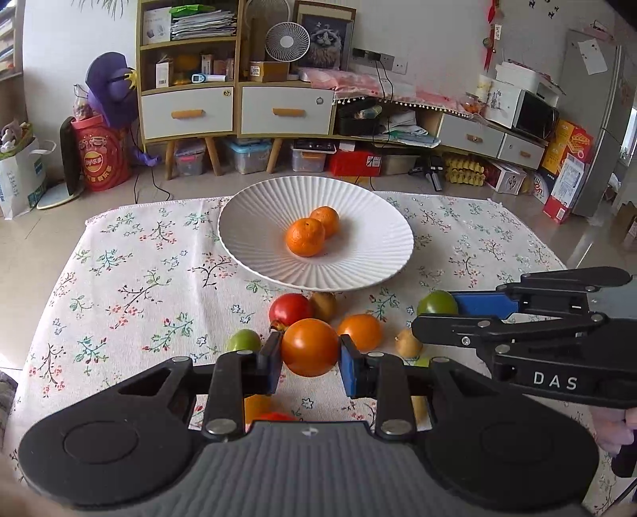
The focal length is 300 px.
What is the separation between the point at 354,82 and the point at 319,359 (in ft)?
4.013

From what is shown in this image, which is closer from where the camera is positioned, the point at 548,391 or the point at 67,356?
the point at 548,391

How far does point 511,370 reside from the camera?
0.096 metres

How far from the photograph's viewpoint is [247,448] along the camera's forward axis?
0.051 m

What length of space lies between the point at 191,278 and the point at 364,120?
43.13 inches

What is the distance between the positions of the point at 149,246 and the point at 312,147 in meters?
1.021

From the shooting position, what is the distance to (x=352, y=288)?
24.3cm

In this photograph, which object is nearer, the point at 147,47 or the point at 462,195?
the point at 147,47

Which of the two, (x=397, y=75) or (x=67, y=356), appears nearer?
(x=67, y=356)

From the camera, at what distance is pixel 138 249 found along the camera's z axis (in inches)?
12.36

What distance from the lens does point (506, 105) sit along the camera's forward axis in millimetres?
1195

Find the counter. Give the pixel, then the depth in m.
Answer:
(119, 286), 0.269 m

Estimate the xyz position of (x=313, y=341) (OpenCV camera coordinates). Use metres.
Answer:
(0.002, 0.032, 0.133)

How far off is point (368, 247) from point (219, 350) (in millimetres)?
193

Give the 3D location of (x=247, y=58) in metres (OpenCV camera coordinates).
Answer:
(-0.240, -0.831, 0.914)

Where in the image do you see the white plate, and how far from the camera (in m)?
(358,271), 0.287 m

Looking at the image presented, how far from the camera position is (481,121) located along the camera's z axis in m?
1.208

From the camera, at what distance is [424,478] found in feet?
0.145

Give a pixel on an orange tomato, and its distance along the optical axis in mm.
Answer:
[309,347], 132 mm

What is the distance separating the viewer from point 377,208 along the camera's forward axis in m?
0.360
